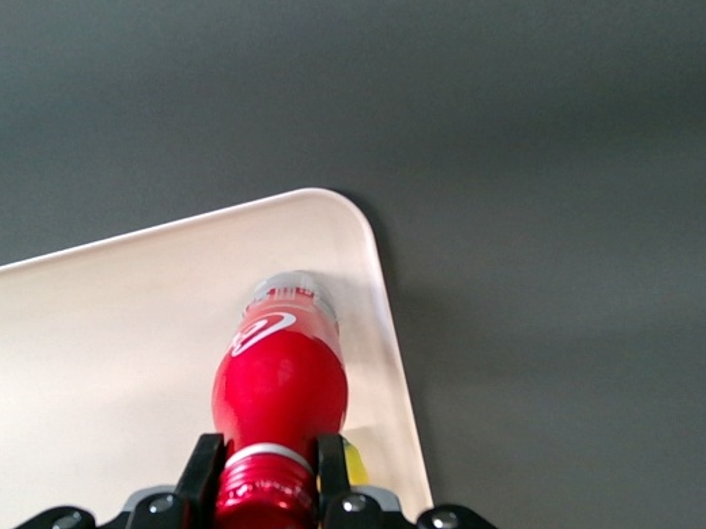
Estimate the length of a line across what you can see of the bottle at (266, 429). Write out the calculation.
True size ~ 3.8 cm
Endpoints: (217, 429), (339, 431)
Apparent size = sqrt((339 - 217)**2 + (431 - 429)**2) = 122 px
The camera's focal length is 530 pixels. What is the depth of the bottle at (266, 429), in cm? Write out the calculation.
Depth = focal length * true size / apparent size = 530 * 3.8 / 122 = 16.5 cm
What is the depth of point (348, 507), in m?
0.106
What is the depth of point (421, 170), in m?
0.280
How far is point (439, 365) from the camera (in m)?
0.294
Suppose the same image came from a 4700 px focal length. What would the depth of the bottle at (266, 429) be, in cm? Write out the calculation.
Depth = focal length * true size / apparent size = 4700 * 3.8 / 122 = 146.4 cm
